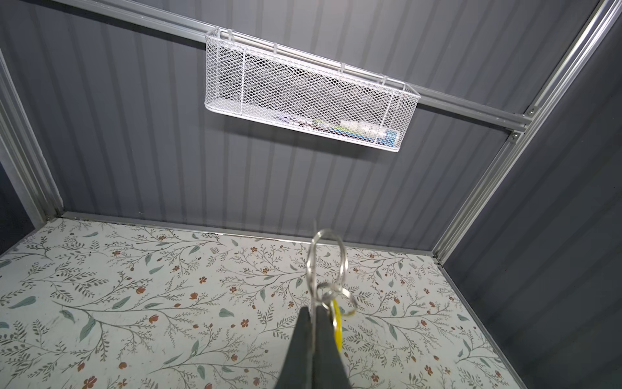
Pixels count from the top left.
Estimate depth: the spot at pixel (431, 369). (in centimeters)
46.5

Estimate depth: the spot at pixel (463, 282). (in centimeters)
71.9

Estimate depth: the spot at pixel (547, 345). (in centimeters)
49.6

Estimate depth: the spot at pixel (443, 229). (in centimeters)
77.3

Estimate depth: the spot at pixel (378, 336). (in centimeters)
49.6

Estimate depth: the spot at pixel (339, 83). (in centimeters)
39.4

